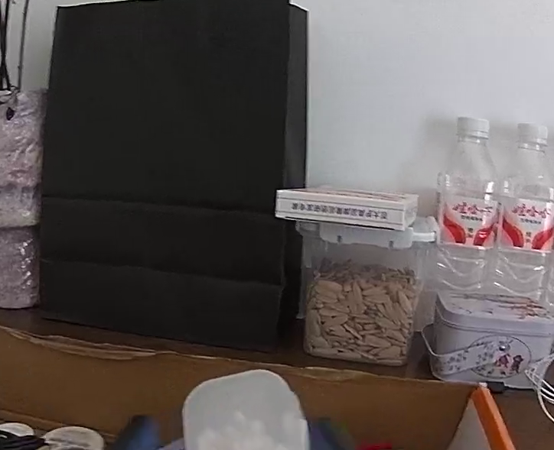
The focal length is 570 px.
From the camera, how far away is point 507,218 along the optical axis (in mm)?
517

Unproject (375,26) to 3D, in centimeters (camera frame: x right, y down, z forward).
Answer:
(10.4, -20.8, 56.3)

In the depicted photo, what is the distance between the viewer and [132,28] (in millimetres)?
513

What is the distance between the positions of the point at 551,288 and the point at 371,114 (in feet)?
0.828

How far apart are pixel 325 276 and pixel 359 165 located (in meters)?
0.151

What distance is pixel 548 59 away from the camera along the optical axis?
52.9cm

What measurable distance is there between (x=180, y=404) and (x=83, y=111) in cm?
33.3

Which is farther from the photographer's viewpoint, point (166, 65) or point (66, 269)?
point (66, 269)

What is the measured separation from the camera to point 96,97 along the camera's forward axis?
1.722 ft

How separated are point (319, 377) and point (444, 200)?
0.948ft

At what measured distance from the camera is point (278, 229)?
1.618ft

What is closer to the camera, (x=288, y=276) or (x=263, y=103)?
(x=263, y=103)

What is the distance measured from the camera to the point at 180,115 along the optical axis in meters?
0.507

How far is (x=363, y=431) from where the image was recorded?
0.300 meters

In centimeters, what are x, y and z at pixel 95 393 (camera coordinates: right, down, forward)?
(-11.1, 10.2, 32.6)

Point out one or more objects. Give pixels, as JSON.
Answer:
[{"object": "cardboard box", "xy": [234, 363]}]

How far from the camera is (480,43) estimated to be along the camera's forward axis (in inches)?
21.37
